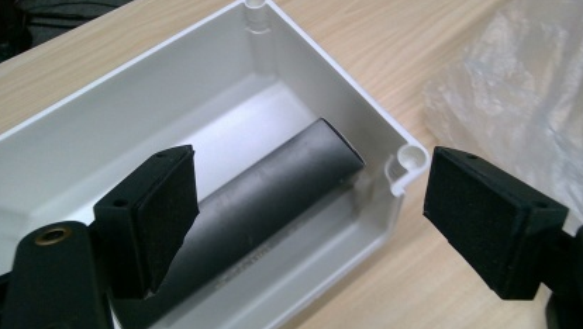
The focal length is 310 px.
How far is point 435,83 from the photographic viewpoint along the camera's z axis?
294 millimetres

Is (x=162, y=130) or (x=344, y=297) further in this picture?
(x=162, y=130)

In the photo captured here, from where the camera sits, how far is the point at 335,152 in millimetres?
222

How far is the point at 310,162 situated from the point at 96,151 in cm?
18.7

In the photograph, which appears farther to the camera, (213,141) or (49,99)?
(49,99)

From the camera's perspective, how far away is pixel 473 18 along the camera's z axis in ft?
1.059

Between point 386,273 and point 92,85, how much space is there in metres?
0.259

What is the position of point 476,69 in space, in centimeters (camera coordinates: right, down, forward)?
(18.1, -9.3, 29.7)

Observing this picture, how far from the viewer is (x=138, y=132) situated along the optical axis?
0.275 meters

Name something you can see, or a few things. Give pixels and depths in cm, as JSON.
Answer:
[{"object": "tube", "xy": [273, 198], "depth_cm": 21.5}]

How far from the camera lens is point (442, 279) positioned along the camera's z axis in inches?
9.08

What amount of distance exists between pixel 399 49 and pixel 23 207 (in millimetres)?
379

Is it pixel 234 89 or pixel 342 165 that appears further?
pixel 234 89

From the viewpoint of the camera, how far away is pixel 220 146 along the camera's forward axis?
0.927ft

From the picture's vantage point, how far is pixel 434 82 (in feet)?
0.967

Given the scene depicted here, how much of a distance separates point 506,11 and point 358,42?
0.526ft

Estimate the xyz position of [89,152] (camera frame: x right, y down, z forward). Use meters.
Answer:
(-0.172, -0.010, 0.258)

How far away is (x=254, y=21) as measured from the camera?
25.3 cm
